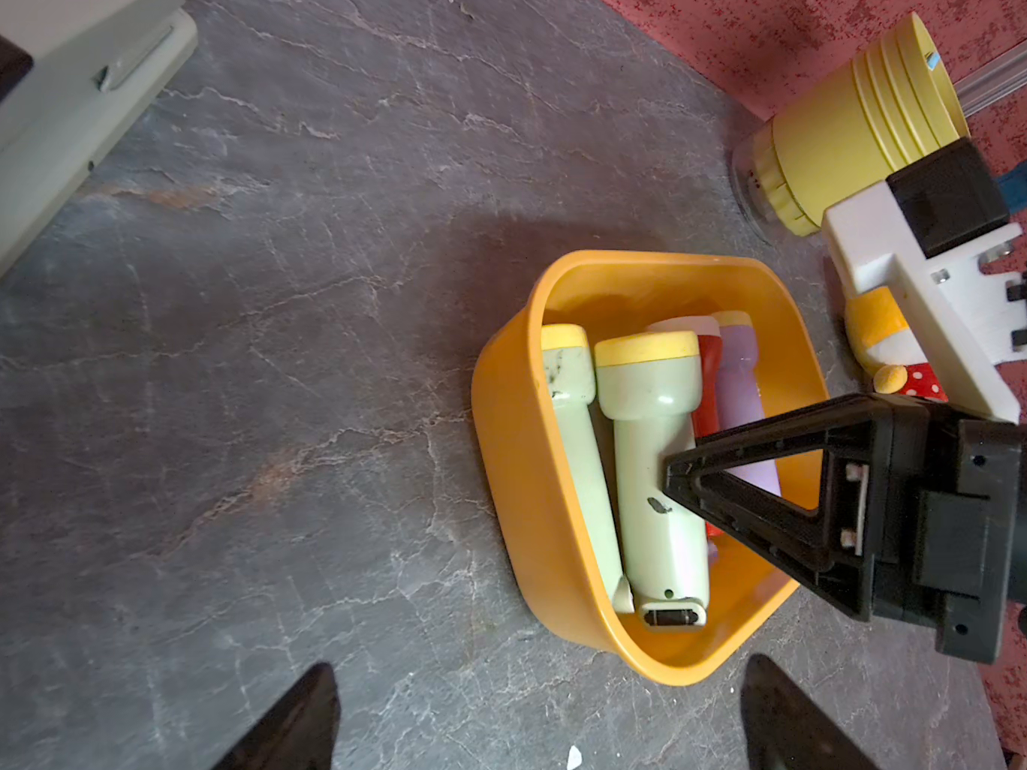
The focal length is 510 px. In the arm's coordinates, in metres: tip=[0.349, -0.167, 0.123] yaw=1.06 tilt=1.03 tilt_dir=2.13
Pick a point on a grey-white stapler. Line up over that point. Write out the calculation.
Grey-white stapler: at (6, 124)
Spot straight below the gripper: (343, 651)
Gap right in the picture ~ -0.112 m
Gap up in the picture ~ 0.116 m
Picture right, in the arm's axes = (cos(yaw), sin(yaw)) = (cos(1.06), sin(1.06)) = (0.489, 0.872)
Picture up, in the arm's axes = (-sin(yaw), cos(yaw)) = (-0.872, 0.489)
Move = gap right * picture right + gap up * picture up = -0.112 * (0.489, 0.872) + 0.116 * (-0.872, 0.489) = (-0.156, -0.041) m
New position = tip + move = (0.349, -0.167) + (-0.156, -0.041) = (0.193, -0.208) m
Length of the move = sqrt((-0.156)**2 + (-0.041)**2) = 0.161 m
Lined up to begin with (within 0.02 m)? 0.161 >= 0.02, so no
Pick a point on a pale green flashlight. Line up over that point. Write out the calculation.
Pale green flashlight: at (652, 449)
Spot straight below the gripper: (343, 651)
Gap right in the picture ~ 0.108 m
Gap up in the picture ~ 0.075 m
Picture right, in the arm's axes = (cos(yaw), sin(yaw)) = (cos(1.06), sin(1.06)) = (0.489, 0.872)
Picture up, in the arm's axes = (-sin(yaw), cos(yaw)) = (-0.872, 0.489)
Move = gap right * picture right + gap up * picture up = 0.108 * (0.489, 0.872) + 0.075 * (-0.872, 0.489) = (-0.013, 0.131) m
New position = tip + move = (0.349, -0.167) + (-0.013, 0.131) = (0.336, -0.036) m
Length of the move = sqrt((-0.013)**2 + 0.131**2) = 0.132 m
Lined up to begin with (within 0.02 m)? 0.132 >= 0.02, so no
